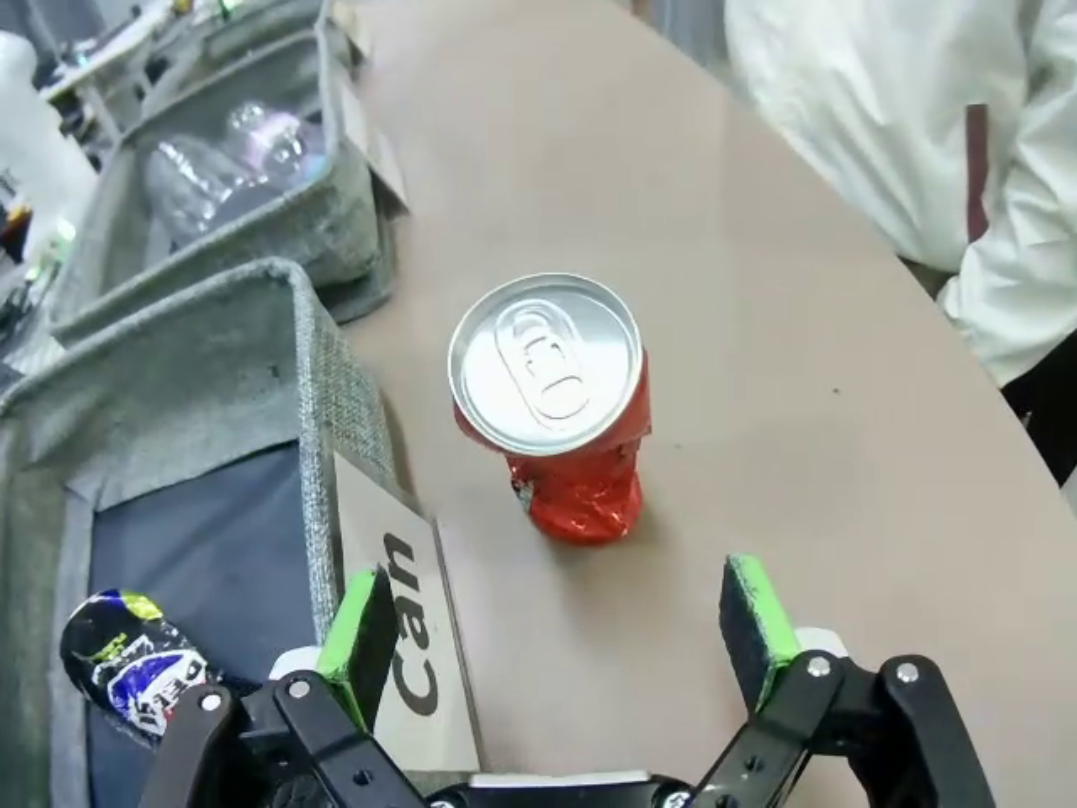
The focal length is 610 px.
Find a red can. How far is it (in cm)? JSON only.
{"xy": [547, 357], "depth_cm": 15.8}
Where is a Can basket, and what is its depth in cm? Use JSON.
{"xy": [238, 366], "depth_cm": 29.2}
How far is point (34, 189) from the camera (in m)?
0.614
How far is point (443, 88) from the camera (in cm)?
52.5
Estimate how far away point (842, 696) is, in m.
0.089
